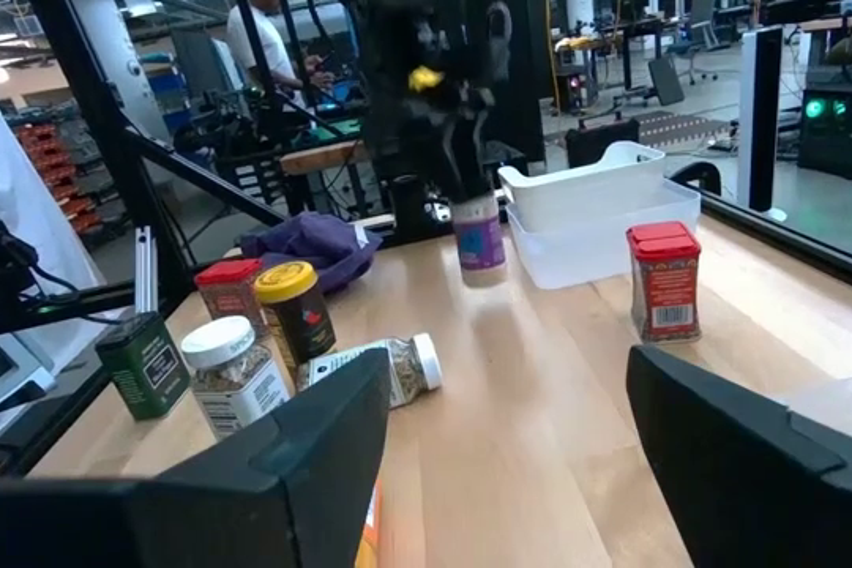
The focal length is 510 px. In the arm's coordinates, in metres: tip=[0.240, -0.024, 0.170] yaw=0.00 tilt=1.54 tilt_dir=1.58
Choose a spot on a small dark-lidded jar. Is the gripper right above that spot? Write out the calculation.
Small dark-lidded jar: pixel (477, 237)
Going straight down, the gripper lands: below the picture
Gap right in the picture ~ -0.012 m
Gap up in the picture ~ 0.379 m
Picture right, in the arm's axes = (cos(yaw), sin(yaw)) = (cos(0.00), sin(0.00)) = (1.000, 0.000)
Picture up, in the arm's axes = (-sin(yaw), cos(yaw)) = (0.000, 1.000)
Move = gap right * picture right + gap up * picture up = -0.012 * (1.000, 0.000) + 0.379 * (0.000, 1.000) = (-0.012, 0.379) m
Goal = tip + move = (0.240, -0.024) + (-0.012, 0.379) = (0.228, 0.355) m
Length of the move = sqrt((-0.012)**2 + 0.379**2) = 0.379 m
Lined up (within 0.02 m)? 0.379 >= 0.02, so no
